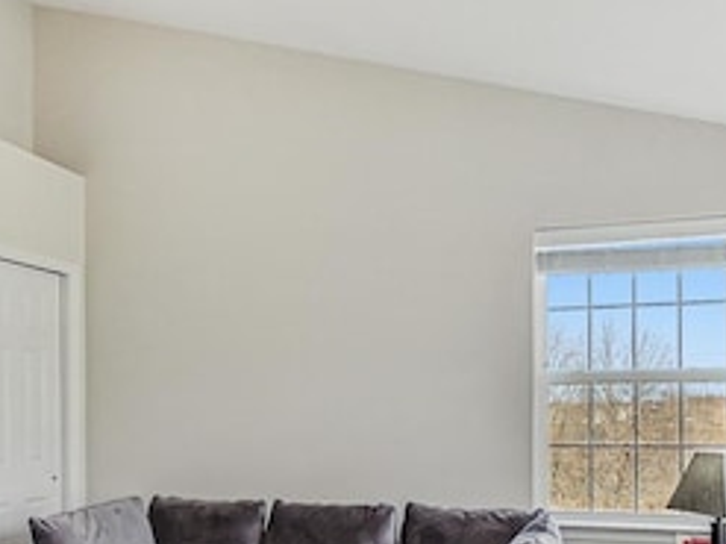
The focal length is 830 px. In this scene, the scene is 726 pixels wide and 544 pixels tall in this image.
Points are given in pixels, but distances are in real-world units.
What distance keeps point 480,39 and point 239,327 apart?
1.72 m

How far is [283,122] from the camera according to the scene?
13.6ft

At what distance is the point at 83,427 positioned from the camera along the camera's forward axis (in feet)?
13.8

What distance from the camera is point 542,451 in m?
3.59

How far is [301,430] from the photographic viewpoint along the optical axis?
3.89 metres

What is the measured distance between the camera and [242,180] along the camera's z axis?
418 centimetres

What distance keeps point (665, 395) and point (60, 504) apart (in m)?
2.94

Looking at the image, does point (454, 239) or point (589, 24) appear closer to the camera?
point (589, 24)

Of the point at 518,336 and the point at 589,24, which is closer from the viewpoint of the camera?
the point at 589,24

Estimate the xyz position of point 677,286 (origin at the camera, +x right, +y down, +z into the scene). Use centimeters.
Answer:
(138, 8, 359)

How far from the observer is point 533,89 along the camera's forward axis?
376cm

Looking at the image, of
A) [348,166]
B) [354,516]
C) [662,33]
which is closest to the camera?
[662,33]

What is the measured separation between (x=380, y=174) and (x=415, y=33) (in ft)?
2.27

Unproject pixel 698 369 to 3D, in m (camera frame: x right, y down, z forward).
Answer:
(1.46, 0.43, 3.51)

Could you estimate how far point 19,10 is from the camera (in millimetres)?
4571

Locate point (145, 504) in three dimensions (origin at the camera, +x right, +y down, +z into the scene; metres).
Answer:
(-0.99, 1.08, 3.70)

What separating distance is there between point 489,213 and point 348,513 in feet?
4.85

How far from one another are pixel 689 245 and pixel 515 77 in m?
1.03

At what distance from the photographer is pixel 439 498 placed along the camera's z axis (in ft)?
12.0

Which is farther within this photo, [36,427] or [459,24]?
[36,427]

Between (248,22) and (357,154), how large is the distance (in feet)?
2.42

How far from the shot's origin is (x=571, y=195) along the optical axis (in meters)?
3.71

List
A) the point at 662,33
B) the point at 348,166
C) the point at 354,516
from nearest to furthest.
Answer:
the point at 662,33 → the point at 354,516 → the point at 348,166
